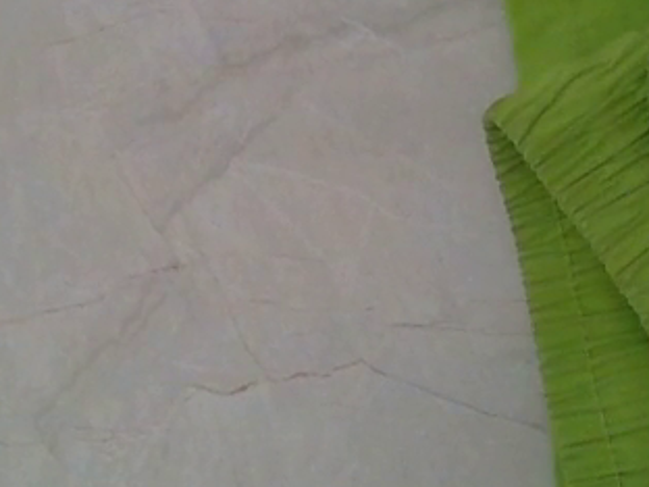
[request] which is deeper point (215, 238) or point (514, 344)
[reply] Point (215, 238)
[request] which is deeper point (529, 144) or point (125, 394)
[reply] Point (125, 394)
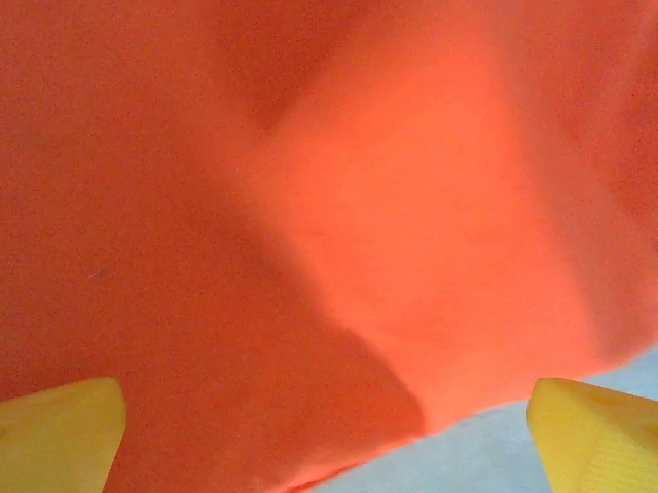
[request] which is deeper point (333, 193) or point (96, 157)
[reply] Point (333, 193)
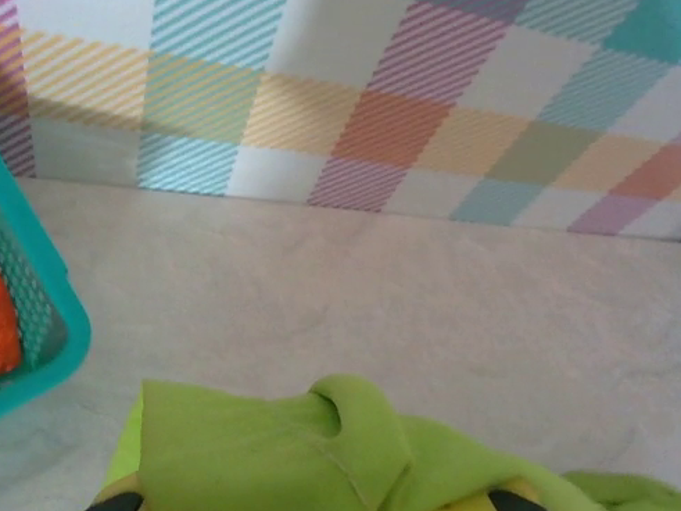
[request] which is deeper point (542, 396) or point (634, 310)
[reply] Point (634, 310)
